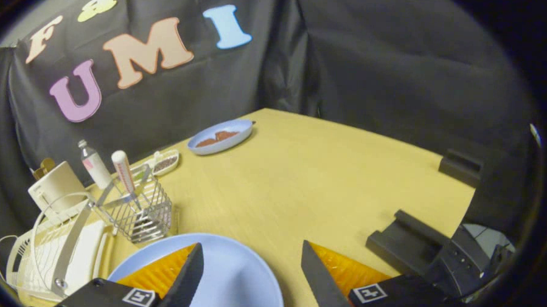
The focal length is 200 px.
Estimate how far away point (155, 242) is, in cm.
22.1
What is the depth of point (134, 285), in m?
0.08
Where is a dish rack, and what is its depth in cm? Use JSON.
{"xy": [145, 222], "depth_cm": 25.9}
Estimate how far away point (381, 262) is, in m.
0.14
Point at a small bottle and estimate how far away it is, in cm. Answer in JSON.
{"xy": [91, 158], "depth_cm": 48.0}
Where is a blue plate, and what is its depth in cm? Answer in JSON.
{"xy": [240, 125], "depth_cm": 60.5}
